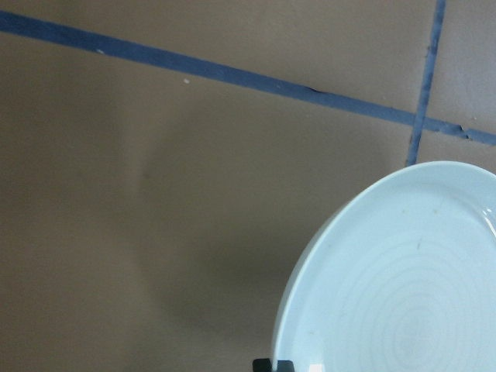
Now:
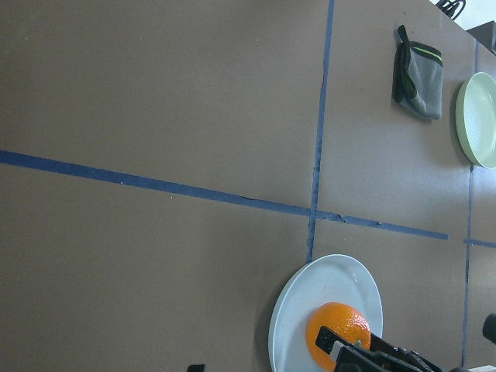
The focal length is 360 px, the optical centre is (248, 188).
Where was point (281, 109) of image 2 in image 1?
out of view
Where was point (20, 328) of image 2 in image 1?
out of view
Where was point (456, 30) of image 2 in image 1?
out of view
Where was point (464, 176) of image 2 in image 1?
out of view
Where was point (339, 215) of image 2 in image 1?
[459, 127]
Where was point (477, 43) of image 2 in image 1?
out of view
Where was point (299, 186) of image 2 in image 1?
[401, 76]
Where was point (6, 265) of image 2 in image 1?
out of view
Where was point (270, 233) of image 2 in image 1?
[347, 149]
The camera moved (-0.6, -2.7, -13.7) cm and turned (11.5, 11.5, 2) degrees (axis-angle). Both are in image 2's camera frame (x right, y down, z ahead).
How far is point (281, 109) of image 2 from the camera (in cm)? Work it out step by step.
In image 1: out of view, so can't triangulate
Estimated depth ≈ 43.0 cm
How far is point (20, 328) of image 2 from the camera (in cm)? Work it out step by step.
In image 1: out of view, so can't triangulate
Estimated depth ≈ 27.5 cm
